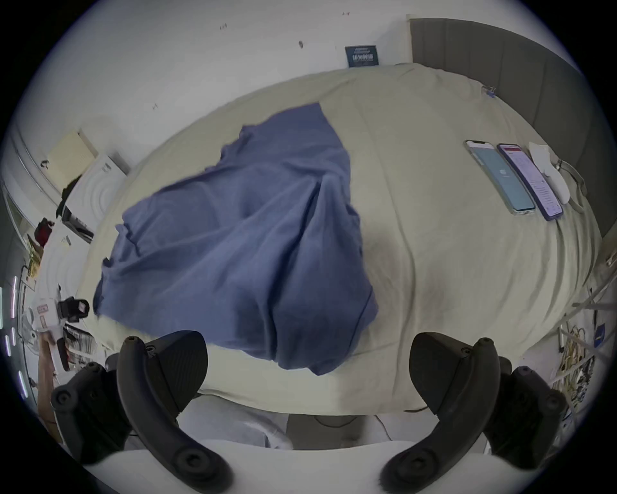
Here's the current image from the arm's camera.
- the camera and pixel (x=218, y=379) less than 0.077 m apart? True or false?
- False
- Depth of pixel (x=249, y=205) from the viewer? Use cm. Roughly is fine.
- Depth: 24 cm.
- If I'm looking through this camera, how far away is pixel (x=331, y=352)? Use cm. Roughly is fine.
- I'd say 13 cm.
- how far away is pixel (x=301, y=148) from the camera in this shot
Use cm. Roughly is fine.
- It's 25 cm away.
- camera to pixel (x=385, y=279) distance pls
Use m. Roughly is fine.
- Pixel (x=385, y=279) sits about 0.14 m away.
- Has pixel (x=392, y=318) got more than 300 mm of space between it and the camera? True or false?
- False
